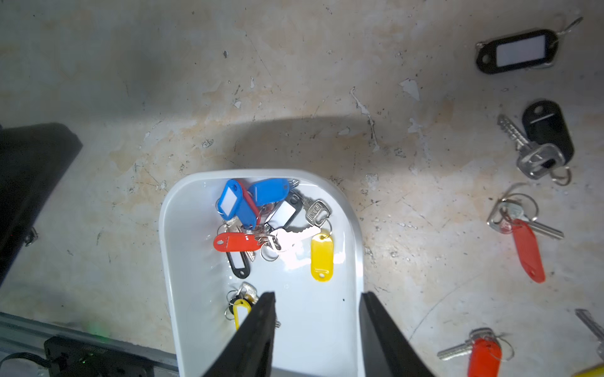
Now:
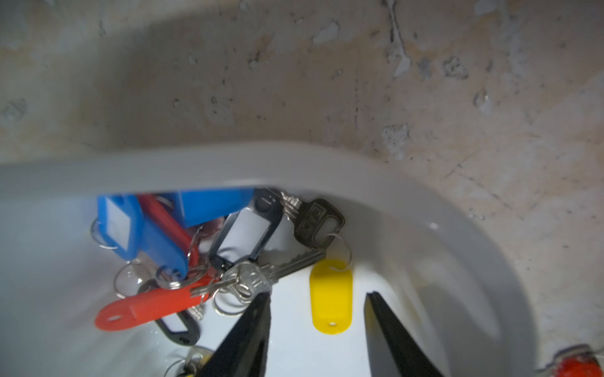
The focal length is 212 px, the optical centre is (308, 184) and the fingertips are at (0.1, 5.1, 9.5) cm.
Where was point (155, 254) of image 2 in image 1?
[241, 217]
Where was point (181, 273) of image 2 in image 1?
[252, 226]
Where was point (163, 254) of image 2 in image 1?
[246, 216]
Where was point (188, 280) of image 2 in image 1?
[255, 231]
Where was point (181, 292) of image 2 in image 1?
[251, 236]
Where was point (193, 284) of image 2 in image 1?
[257, 233]
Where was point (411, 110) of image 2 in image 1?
[379, 168]
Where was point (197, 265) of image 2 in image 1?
[259, 224]
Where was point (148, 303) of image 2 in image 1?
[235, 239]
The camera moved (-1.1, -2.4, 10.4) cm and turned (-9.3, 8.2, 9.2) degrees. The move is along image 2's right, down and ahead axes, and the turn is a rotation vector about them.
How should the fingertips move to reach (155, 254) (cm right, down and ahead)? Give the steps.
In image 1: (241, 217)
Lens distortion: small
Without the rotation = (241, 217) rotated by (9.3, -8.2, -9.2) degrees = (211, 196)
Shift in y = 196 − 254 = -58 px
Pixels from centre = 196 − 184 = 12 px
Depth = (focal length × move down − pixels from centre × move ahead) ÷ shift = (212 × (-2.4) − 12 × 10.4) ÷ (-58) = (-508.8 − 124.8) ÷ (-58) = -633.6 ÷ (-58) = 10.9 cm
Right of the camera ≈ -7.9 cm
Down from the camera ≈ 3.3 cm
From the fingertips = (right, down, depth) − fingertips = (-7.9, 3.3, 10.9) − (0.1, 5.1, 9.5) = (-8.0, -1.8, 1.4) cm
Between the fingers? no
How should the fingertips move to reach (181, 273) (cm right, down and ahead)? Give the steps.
In image 1: (252, 226)
Lens distortion: small
Without the rotation = (252, 226) rotated by (9.3, -8.2, -9.2) degrees = (225, 203)
Shift in y = 203 − 273 = -70 px
Pixels from centre = 203 − 184 = 19 px
Depth = (focal length × move down − pixels from centre × move ahead) ÷ shift = (212 × (-2.4) − 19 × 10.4) ÷ (-70) = (-508.8 − 197.6) ÷ (-70) = -706.4 ÷ (-70) = 10.1 cm
Right of the camera ≈ -6.1 cm
Down from the camera ≈ 4.0 cm
From the fingertips = (right, down, depth) − fingertips = (-6.1, 4.0, 10.1) − (0.1, 5.1, 9.5) = (-6.2, -1.1, 0.6) cm
Between the fingers? no
